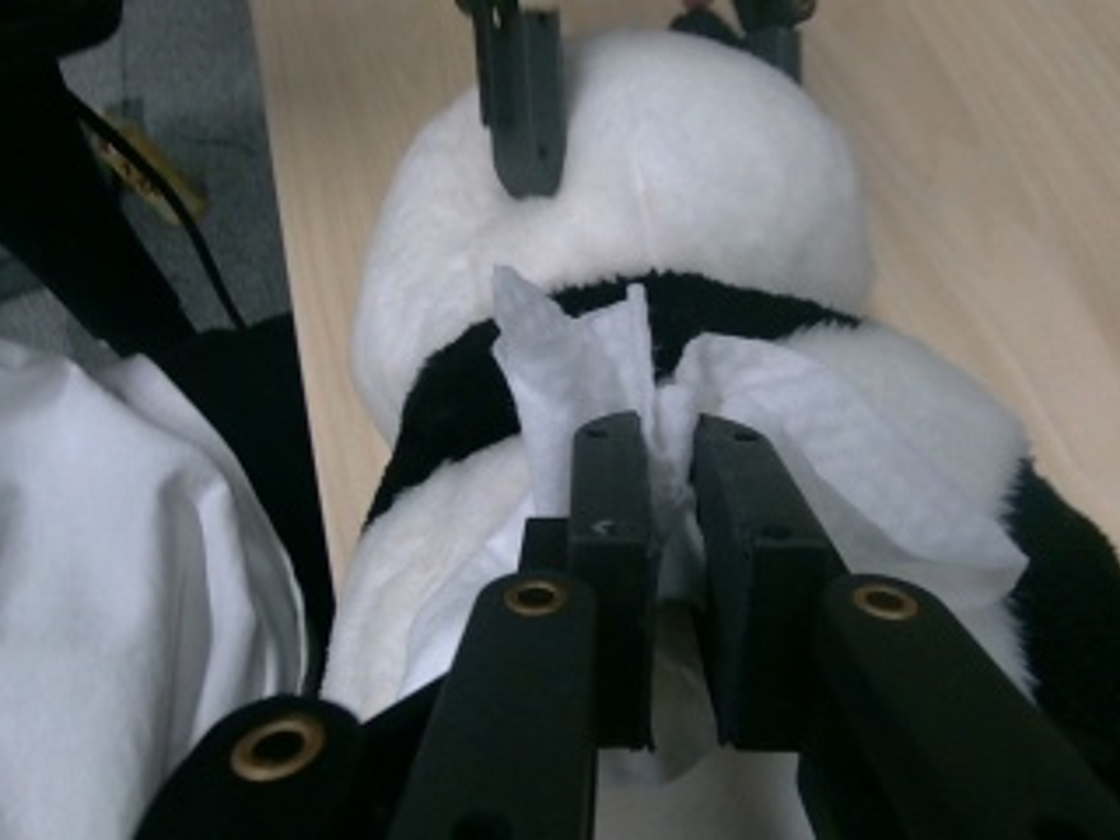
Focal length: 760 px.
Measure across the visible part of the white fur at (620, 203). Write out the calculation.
True size ~ 12.5 cm
Opposite edges: (365, 274), (844, 141)
Size in the image = sqrt((844 - 365)**2 + (274 - 141)**2) = 497 px
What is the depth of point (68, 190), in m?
0.414
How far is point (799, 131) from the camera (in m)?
0.178
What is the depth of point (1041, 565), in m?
0.105
